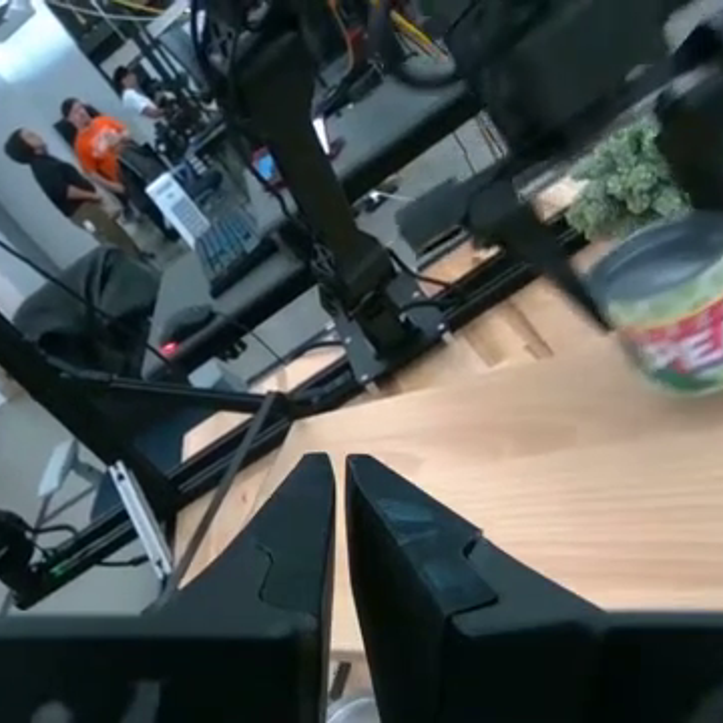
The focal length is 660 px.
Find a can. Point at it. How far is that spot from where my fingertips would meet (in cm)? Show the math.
Where the fingertips would meet: at (342, 477), depth ~ 10.9 cm
Can: at (677, 290), depth ~ 27.0 cm
Ahead = object depth - fingertip depth = 27.0 - 10.9 = 16.1 cm
Right of the fingertips ~ 15.5 cm
Down from the fingertips ~ -5.0 cm
Straight-line distance = sqrt(ahead**2 + right**2 + down**2) = sqrt(16.1**2 + 15.5**2 + (-5.0)**2) = 22.9 cm
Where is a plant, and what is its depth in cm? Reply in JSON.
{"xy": [633, 197], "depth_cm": 56.6}
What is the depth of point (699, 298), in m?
0.268
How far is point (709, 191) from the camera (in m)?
0.286
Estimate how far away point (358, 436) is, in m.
0.472
